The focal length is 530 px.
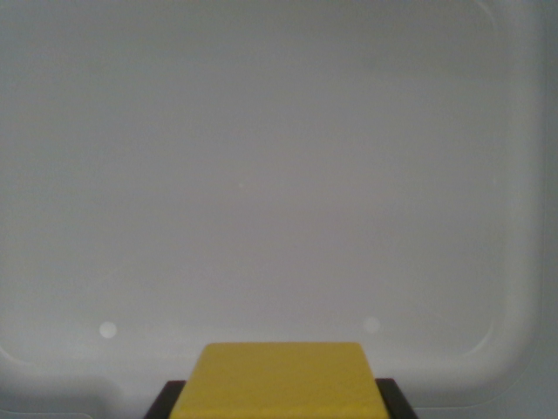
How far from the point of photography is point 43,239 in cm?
49.7

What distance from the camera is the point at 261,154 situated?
0.489 meters

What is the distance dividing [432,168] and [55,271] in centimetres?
36.1

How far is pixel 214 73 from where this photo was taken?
484 mm

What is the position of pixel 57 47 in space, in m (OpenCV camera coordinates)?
(-0.203, -0.151, 0.484)

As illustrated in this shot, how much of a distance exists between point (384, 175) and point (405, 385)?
0.195 meters

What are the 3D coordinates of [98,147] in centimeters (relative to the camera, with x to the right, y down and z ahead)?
(-16.8, -6.2, 49.0)

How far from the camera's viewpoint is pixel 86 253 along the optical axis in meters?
0.497

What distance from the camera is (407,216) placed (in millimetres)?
490

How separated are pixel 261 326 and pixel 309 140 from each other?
0.582 feet

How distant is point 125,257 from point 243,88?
190mm

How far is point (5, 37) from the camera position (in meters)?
0.484

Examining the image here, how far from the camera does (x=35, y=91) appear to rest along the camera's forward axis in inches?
19.19

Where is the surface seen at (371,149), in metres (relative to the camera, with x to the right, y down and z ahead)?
(0.081, -0.060, 0.487)

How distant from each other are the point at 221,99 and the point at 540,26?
0.291 m

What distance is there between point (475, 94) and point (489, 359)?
0.795 ft

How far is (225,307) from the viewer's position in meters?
0.498

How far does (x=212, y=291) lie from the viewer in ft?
1.633
